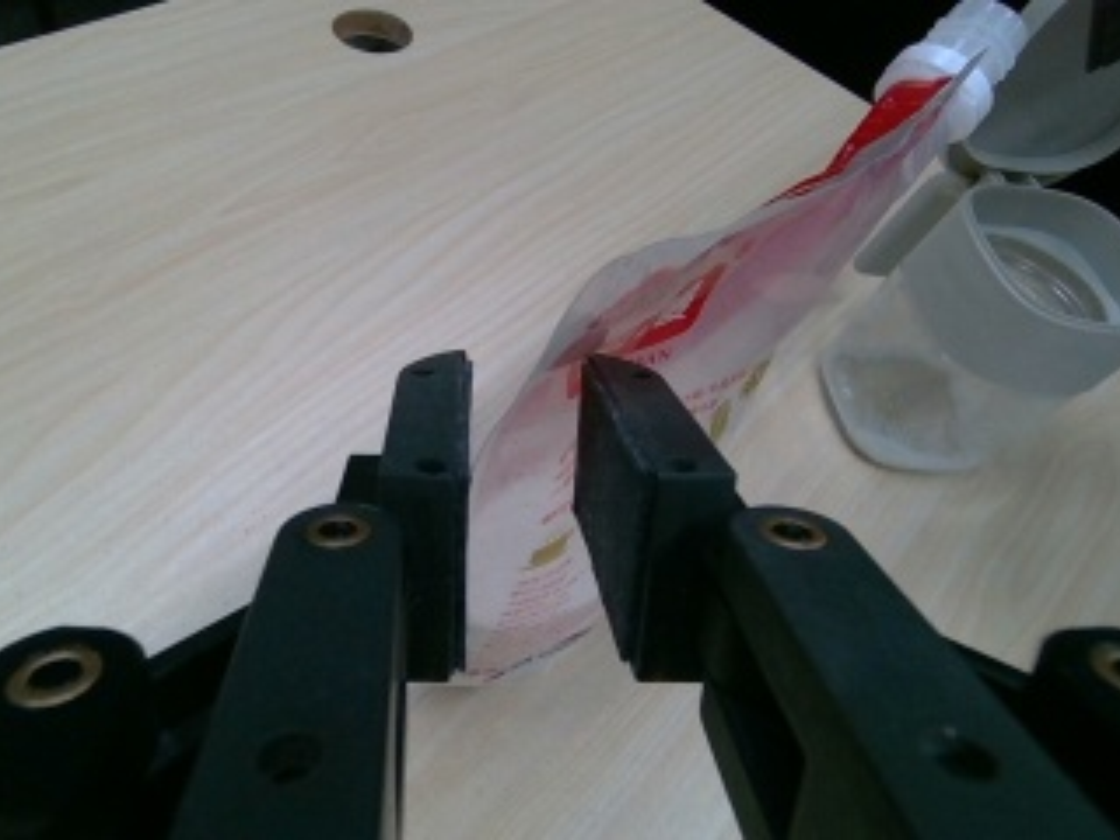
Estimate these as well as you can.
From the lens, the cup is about 26.6 cm away.
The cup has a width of 8.4 cm.
